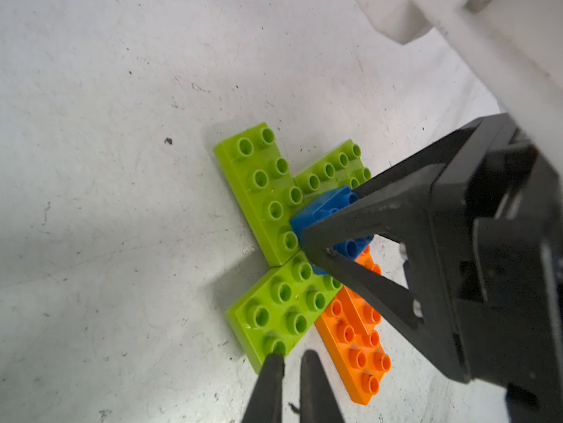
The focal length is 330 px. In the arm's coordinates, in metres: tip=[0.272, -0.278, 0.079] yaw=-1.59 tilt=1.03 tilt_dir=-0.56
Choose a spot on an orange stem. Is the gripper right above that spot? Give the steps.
Orange stem: at (353, 350)
Going straight down, the gripper lands at: (181, 346)
Error right in the picture ≈ 0.096 m
Error up in the picture ≈ -0.007 m
Picture right, in the arm's axes = (cos(yaw), sin(yaw)) = (cos(-1.59), sin(-1.59)) = (-0.019, -1.000)
Picture up, in the arm's axes = (-sin(yaw), cos(yaw)) = (1.000, -0.019)
Move = error right × picture right + error up × picture up = 0.096 × (-0.019, -1.000) + (-0.007) × (1.000, -0.019) = (-0.009, -0.096) m
Target = tip + move = (0.272, -0.278) + (-0.009, -0.096) = (0.263, -0.374) m
Distance to move = √((-0.009)² + (-0.096)²) = 0.096 m
Lined up (within 0.02 m)? 0.096 ≥ 0.02, so no
